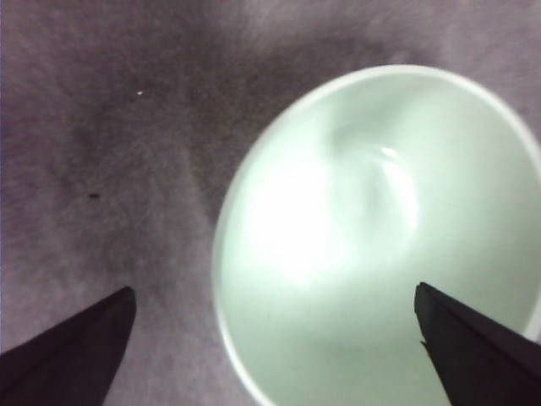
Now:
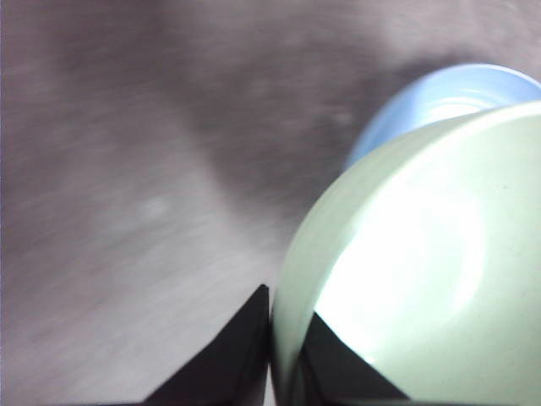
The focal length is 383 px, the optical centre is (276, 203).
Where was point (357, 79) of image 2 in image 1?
out of view
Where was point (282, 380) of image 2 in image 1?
on the gripper
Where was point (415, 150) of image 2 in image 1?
moved
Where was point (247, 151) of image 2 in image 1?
[504, 22]
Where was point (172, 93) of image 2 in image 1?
out of view
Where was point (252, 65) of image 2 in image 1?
out of view
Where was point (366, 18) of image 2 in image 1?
out of view
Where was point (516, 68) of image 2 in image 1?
out of view
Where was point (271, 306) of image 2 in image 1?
on the gripper
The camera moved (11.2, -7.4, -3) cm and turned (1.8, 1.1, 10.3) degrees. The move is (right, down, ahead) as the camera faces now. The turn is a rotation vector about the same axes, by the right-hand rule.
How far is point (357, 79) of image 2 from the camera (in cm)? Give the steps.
In image 1: out of view, so can't triangulate
Depth by eye ≈ 24.7 cm
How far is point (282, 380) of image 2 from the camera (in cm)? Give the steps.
In image 1: it moves with the camera, so can't triangulate
Depth by eye ≈ 9.2 cm
